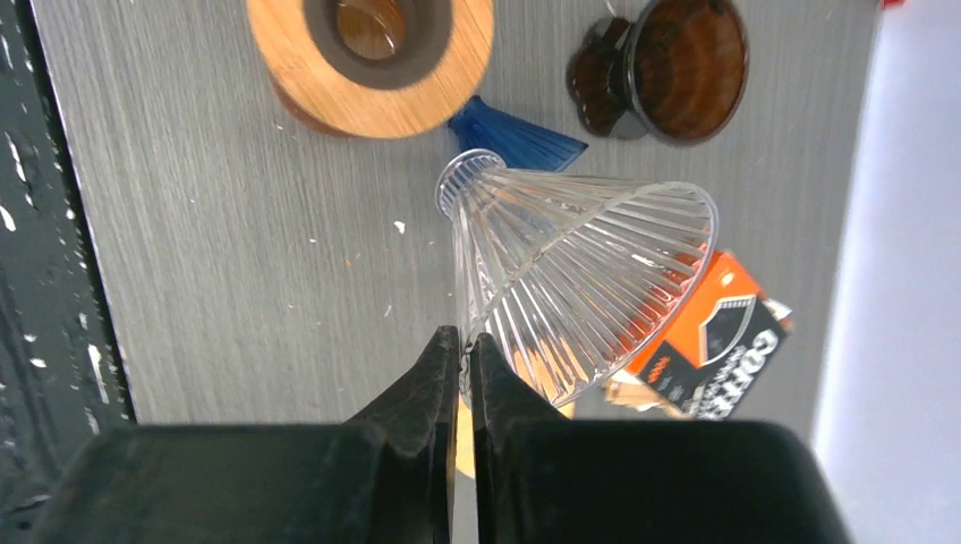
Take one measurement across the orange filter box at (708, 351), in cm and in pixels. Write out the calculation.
Actual size: about 13.9 cm
Edges: (664, 408), (759, 288)
Apparent size = sqrt((759 - 664)^2 + (408 - 288)^2) = 153 px
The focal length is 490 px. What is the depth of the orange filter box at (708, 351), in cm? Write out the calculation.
Depth = focal length * actual size / apparent size = 490 * 13.9 / 153 = 44.5 cm
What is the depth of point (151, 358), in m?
0.324
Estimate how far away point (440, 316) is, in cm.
39.3
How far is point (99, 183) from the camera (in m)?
0.291
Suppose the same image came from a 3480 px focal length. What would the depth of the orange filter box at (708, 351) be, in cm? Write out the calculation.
Depth = focal length * actual size / apparent size = 3480 * 13.9 / 153 = 316.2 cm
